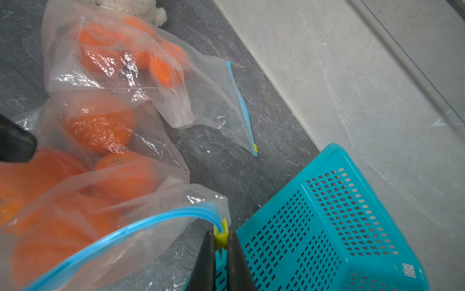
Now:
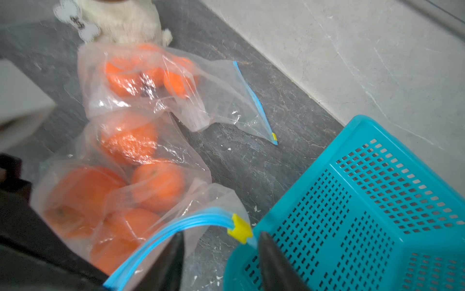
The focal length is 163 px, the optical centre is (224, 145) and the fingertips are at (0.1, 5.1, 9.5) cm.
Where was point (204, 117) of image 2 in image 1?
[187, 115]
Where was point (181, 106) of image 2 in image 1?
[164, 97]
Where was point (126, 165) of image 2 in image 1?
[93, 151]
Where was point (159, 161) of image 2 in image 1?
[133, 152]
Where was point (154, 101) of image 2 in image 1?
[134, 89]
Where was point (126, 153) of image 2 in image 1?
[95, 138]
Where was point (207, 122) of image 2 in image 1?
[190, 121]
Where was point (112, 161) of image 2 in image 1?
[75, 144]
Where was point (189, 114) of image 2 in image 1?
[171, 107]
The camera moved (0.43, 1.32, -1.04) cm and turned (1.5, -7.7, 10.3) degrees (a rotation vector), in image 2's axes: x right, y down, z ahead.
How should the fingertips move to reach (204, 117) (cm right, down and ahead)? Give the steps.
Match in image 1: (187, 115)
Lens distortion: small
Without the rotation = (187, 115) rotated by (-1.5, 7.7, -10.3) degrees = (205, 125)
Shift in y = 125 - 117 = 8 px, too small to triangulate
Depth: about 32.0 cm
Right of the camera: about -4.0 cm
Down from the camera: about -5.2 cm
Offset = (right, down, depth) - fingertips = (-4.0, -5.2, 32.0) - (0.1, 5.1, 9.5) = (-4.1, -10.3, 22.5) cm
Between the fingers? no
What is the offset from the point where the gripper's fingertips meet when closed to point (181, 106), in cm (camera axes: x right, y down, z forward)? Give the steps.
Match in image 1: (164, 97)
Lens distortion: small
Without the rotation = (164, 97) rotated by (-1.5, 7.7, -10.3) degrees = (181, 112)
Shift in y = 112 - 106 = 6 px, too small to triangulate
Depth: about 30.5 cm
Right of the camera: about -8.1 cm
Down from the camera: about -6.8 cm
Offset = (right, down, depth) - fingertips = (-8.1, -6.8, 30.5) - (0.1, 5.1, 9.5) = (-8.2, -11.9, 21.0) cm
Between the fingers? no
